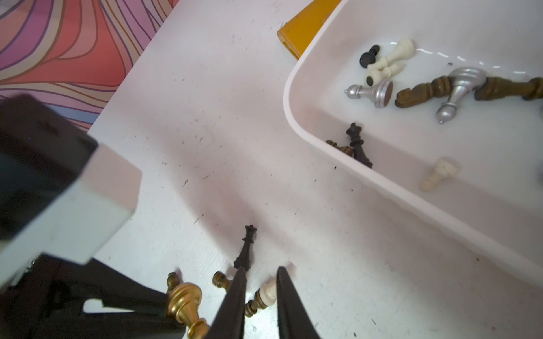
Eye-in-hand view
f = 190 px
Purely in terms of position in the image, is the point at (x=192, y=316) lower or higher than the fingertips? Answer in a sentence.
The point at (x=192, y=316) is lower in the image.
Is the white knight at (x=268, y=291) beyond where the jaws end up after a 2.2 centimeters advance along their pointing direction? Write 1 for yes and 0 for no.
1
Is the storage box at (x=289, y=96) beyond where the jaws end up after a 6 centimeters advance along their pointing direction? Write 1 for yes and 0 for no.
1
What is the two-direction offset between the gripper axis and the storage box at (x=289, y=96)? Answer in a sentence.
The sideways and vertical offset from the gripper's axis to the storage box at (x=289, y=96) is 23 millimeters right and 66 millimeters up.
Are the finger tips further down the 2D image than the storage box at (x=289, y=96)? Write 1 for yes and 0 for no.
1.
